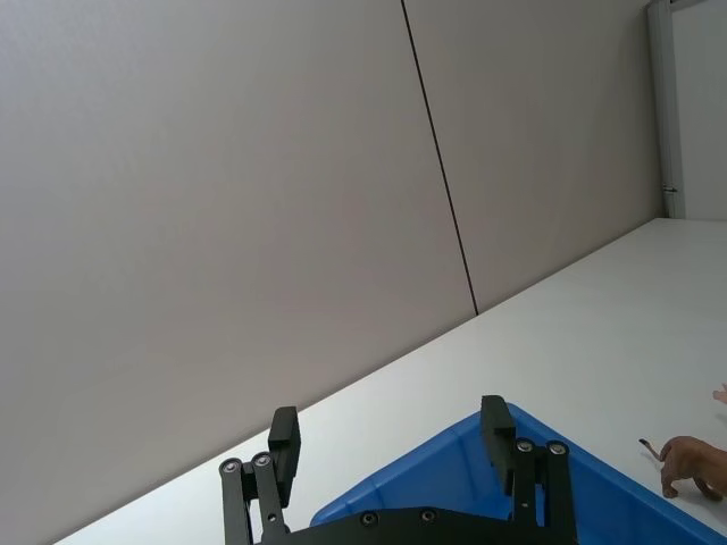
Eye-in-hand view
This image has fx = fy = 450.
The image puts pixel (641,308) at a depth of 55.1cm.
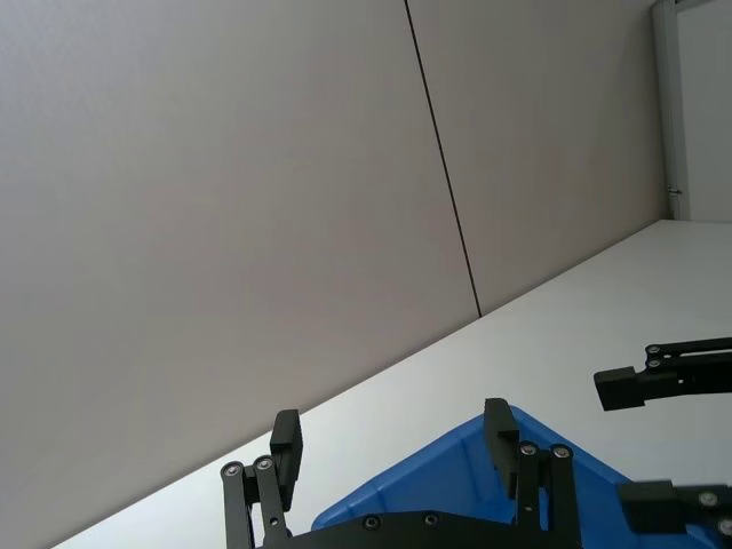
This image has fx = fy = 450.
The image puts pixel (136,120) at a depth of 43.3cm.
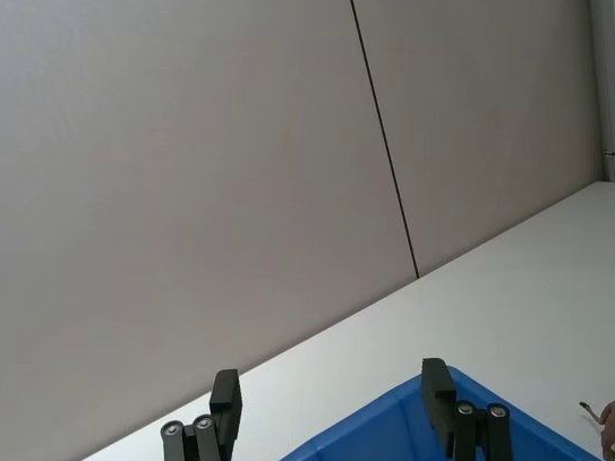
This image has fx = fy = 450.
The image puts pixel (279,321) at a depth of 57.0cm.
